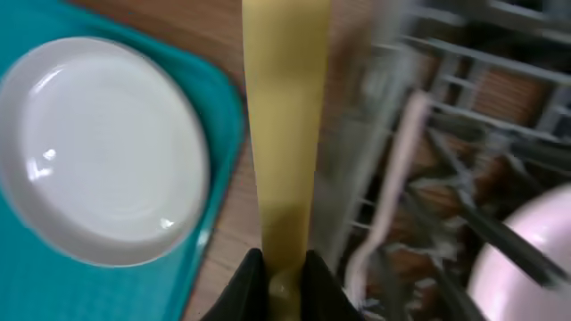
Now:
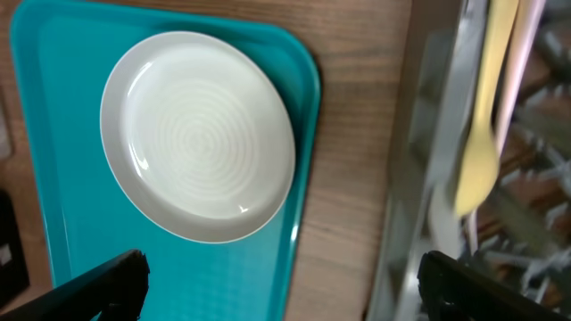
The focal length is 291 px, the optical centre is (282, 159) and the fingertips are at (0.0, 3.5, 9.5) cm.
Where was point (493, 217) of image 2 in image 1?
[377, 281]
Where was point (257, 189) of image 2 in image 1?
[171, 208]
